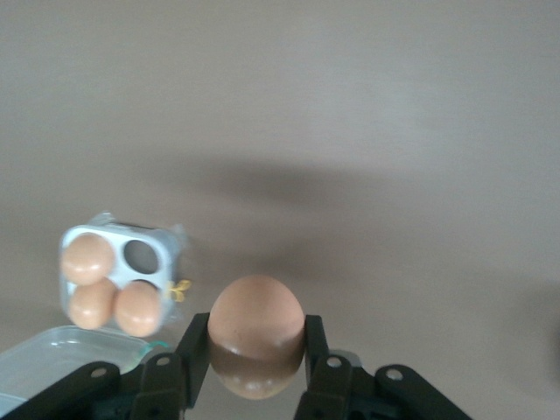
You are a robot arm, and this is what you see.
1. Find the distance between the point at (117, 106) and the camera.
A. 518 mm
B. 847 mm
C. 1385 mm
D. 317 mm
D
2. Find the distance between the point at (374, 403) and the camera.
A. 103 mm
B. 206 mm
A
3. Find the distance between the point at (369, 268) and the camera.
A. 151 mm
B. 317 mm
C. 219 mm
B
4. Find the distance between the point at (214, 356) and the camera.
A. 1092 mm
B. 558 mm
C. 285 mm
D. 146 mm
D
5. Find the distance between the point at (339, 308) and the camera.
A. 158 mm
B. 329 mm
B
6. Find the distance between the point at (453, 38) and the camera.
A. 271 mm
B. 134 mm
A
